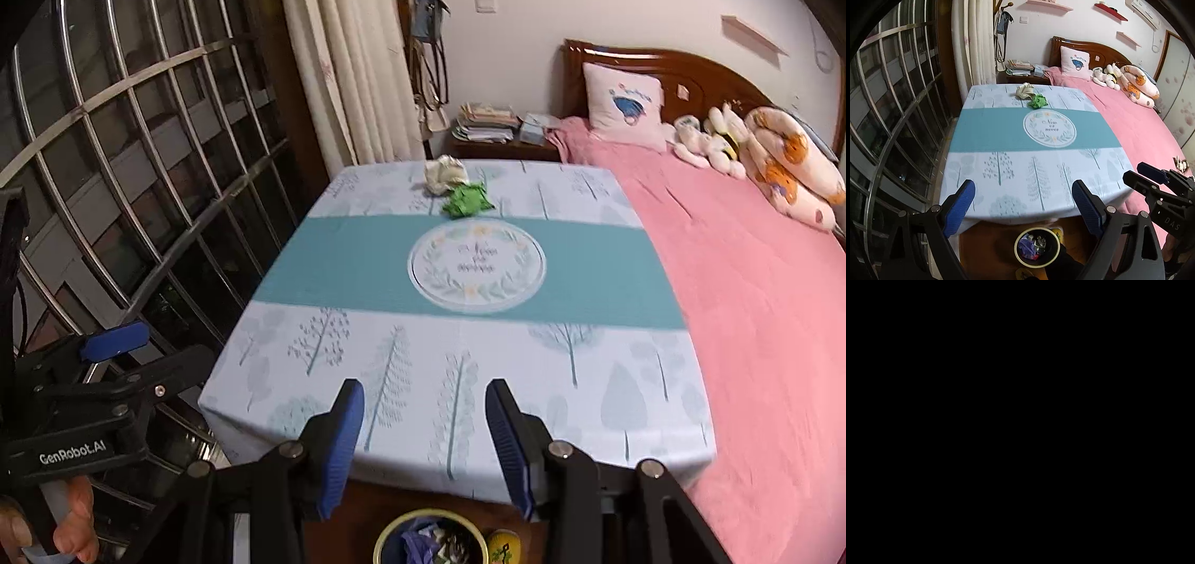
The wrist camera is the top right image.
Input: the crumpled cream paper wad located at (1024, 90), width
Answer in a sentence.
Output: I'd put it at 8.2 centimetres.
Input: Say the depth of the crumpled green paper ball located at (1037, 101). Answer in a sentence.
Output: I'd say 51.6 centimetres.
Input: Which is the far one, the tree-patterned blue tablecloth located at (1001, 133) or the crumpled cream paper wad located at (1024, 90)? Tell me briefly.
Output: The crumpled cream paper wad.
